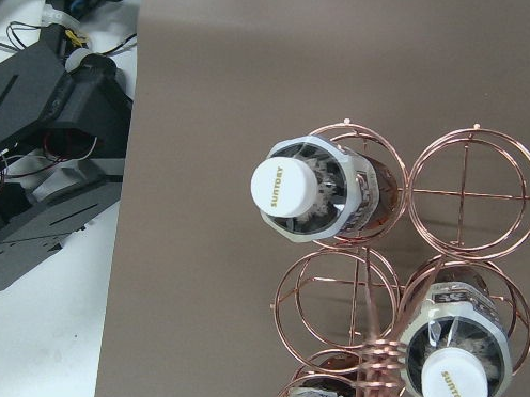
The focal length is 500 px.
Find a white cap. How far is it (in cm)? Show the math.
Location: (454, 379)
Endpoints: (422, 384), (486, 384)
Apparent size = 486 - 422 = 64 px
Physical size ~ 3.2 cm
Distance = focal length * physical size / apparent size = 500 * 3.2 / 64 = 25.0 cm
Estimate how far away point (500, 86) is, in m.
0.479
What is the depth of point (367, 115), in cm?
49.2
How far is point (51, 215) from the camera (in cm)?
49.8
